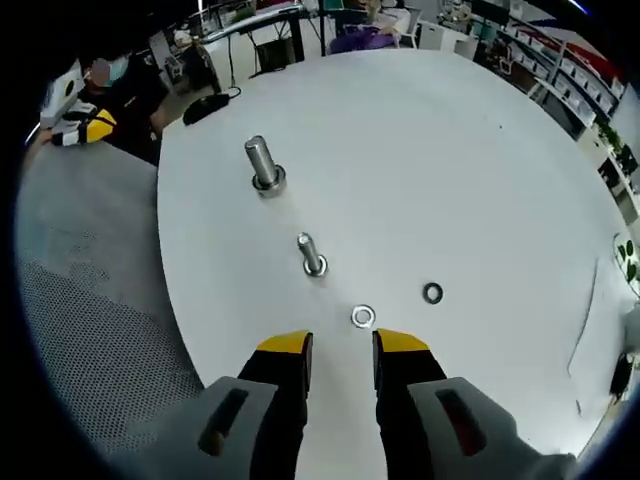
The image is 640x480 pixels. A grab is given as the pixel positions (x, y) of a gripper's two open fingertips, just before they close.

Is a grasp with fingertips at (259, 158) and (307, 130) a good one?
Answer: No

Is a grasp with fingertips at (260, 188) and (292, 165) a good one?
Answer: No

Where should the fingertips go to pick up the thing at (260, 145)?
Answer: [[237, 185], [289, 148]]

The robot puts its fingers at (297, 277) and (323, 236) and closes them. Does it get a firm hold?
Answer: Yes

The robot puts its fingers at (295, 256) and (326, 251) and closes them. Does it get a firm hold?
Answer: Yes

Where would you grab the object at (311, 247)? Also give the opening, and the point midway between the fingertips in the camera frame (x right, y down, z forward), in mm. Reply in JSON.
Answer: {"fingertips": [[291, 262], [329, 247]], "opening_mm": 30, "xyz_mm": [-16, 12, 154]}

